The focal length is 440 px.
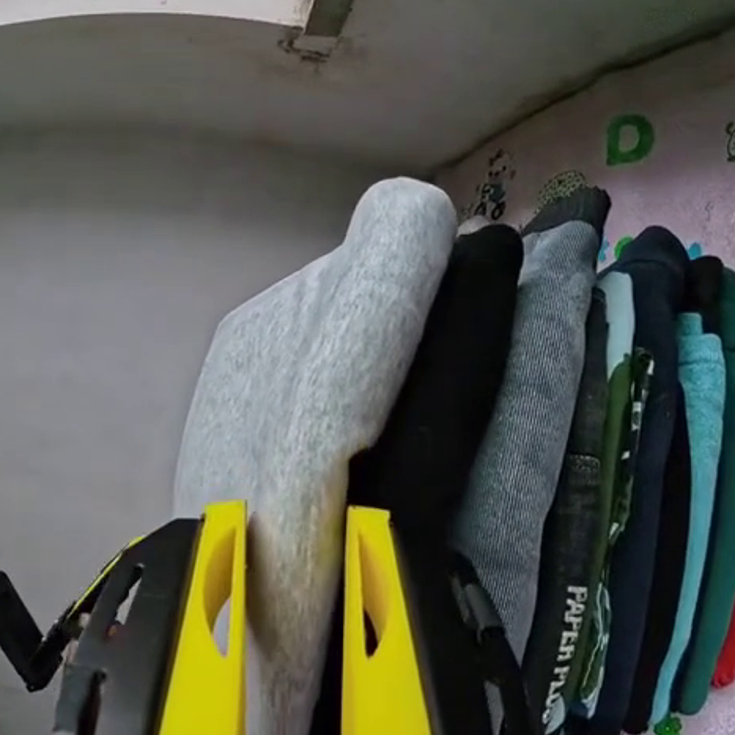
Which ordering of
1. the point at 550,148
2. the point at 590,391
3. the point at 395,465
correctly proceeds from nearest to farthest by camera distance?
the point at 395,465 < the point at 590,391 < the point at 550,148

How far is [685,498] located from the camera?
302 mm

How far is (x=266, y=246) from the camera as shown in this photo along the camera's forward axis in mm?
1244

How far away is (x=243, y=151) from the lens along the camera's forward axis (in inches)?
45.97

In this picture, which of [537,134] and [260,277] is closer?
[537,134]

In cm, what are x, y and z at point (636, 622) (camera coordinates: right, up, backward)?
(20.8, -16.7, -25.7)

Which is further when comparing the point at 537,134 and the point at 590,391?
the point at 537,134

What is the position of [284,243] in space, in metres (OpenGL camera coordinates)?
(-0.227, 0.363, -1.259)

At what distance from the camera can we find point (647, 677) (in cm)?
25.3

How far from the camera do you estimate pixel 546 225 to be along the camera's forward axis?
342 mm

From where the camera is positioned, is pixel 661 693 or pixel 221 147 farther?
pixel 221 147

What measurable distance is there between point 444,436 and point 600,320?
0.599ft

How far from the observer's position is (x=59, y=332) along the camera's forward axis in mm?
1087

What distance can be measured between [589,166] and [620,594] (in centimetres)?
74.3

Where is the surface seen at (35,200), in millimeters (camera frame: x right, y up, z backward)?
(-869, 532, -989)

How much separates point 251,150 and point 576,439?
120.3 cm

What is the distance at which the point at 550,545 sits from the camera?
253 mm

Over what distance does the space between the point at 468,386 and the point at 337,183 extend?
118.8 cm

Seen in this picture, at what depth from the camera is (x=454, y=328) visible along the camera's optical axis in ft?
0.792

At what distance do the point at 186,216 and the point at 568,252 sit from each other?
110.8cm

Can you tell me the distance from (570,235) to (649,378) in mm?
119

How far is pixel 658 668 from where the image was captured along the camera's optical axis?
0.260 meters

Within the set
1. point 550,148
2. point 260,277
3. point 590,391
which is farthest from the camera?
point 260,277
